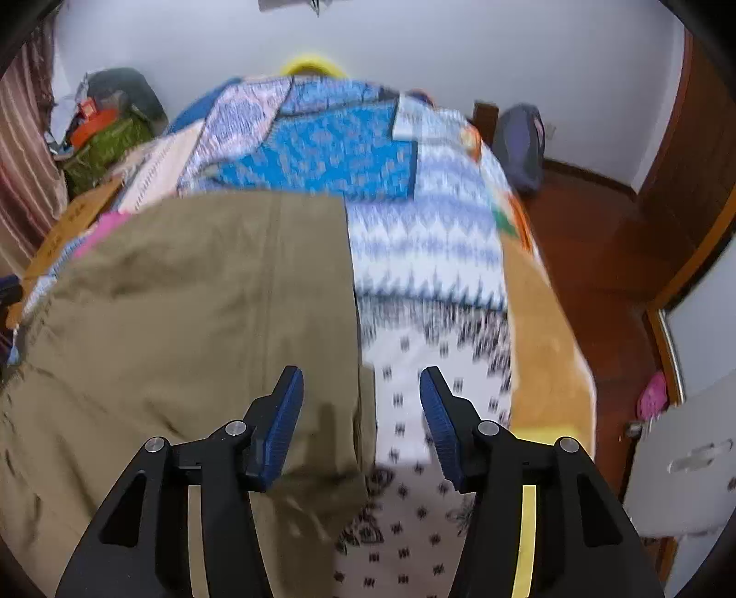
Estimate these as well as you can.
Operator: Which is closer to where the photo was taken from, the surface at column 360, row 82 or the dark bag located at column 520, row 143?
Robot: the surface at column 360, row 82
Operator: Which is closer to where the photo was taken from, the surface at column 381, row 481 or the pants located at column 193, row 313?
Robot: the surface at column 381, row 481
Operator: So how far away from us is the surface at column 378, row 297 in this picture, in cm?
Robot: 20.9 cm
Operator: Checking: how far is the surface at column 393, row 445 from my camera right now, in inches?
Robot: 6.0 in
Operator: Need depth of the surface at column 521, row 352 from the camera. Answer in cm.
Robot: 18.1 cm
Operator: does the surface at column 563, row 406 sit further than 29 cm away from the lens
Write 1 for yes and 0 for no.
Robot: 0
